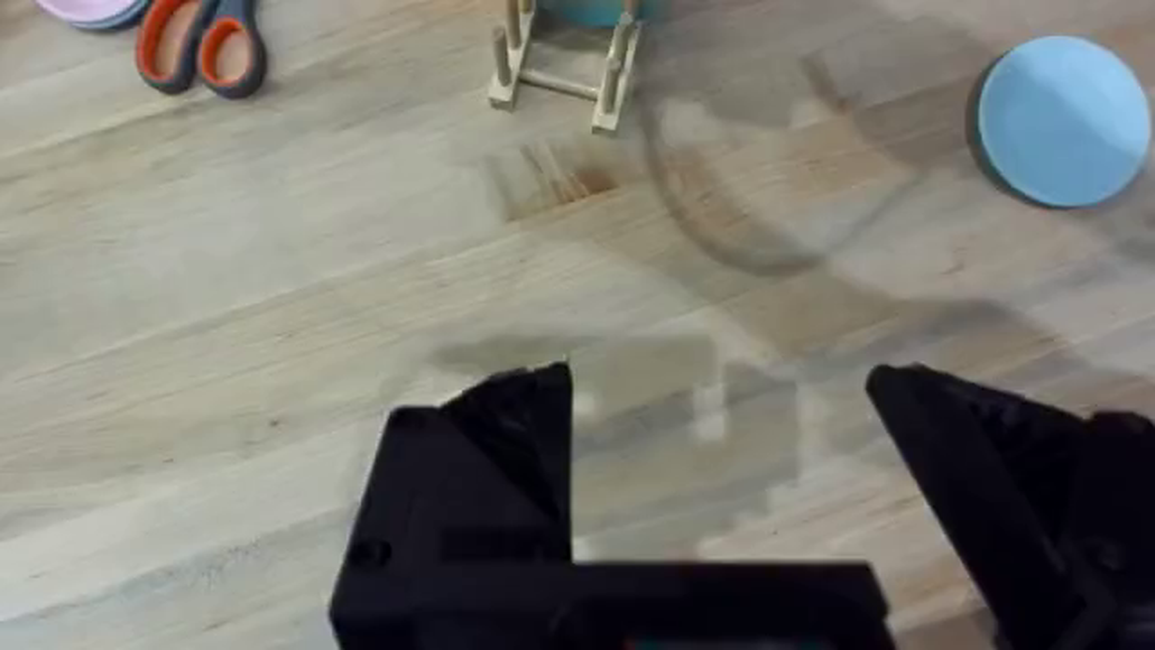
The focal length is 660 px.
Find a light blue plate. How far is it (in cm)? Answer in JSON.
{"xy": [1065, 114], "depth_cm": 43.3}
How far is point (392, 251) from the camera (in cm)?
41.9
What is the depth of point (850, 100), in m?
0.436
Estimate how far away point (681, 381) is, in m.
0.419
